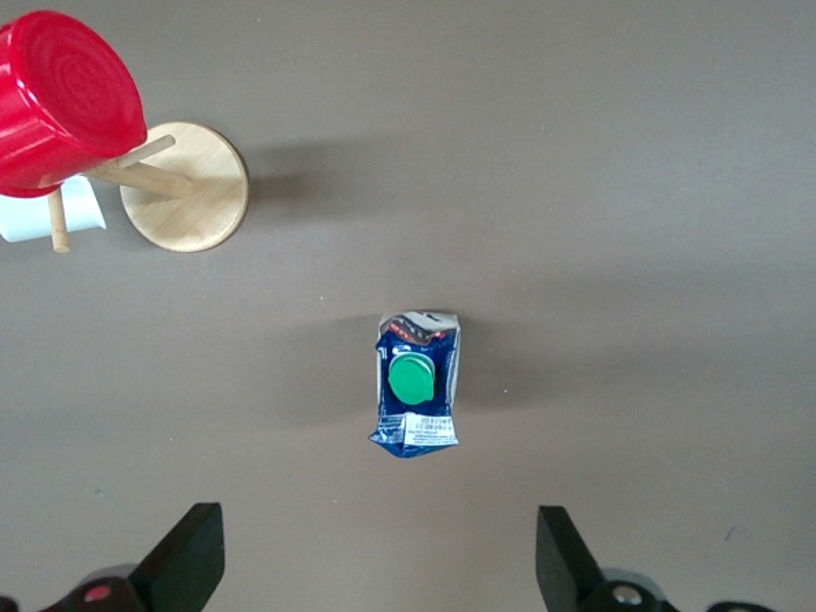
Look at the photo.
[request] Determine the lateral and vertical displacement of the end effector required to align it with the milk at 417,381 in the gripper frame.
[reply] 0.013m right and 0.015m up
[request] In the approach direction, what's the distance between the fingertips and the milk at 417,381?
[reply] 0.191m
